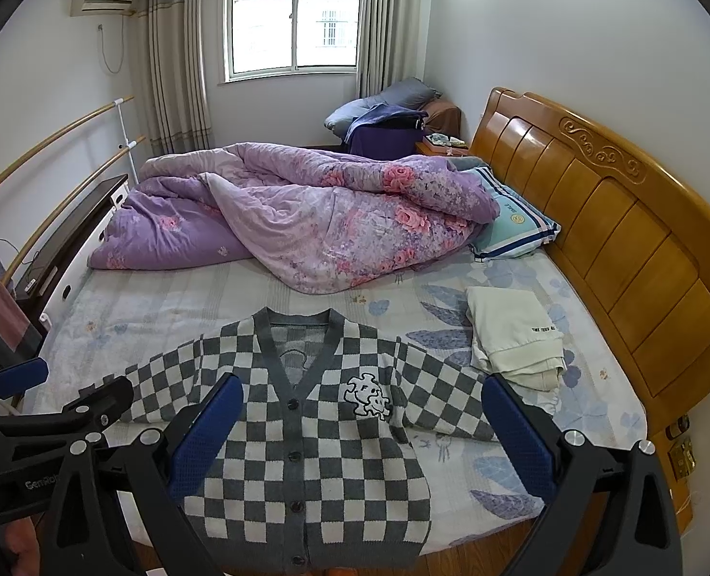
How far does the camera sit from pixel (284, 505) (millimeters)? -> 437
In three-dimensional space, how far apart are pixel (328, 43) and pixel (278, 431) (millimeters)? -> 3068
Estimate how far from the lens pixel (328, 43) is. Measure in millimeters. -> 2125
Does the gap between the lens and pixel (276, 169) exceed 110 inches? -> No.
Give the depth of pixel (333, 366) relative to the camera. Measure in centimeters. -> 67.5
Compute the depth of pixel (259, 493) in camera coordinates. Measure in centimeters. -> 44.6
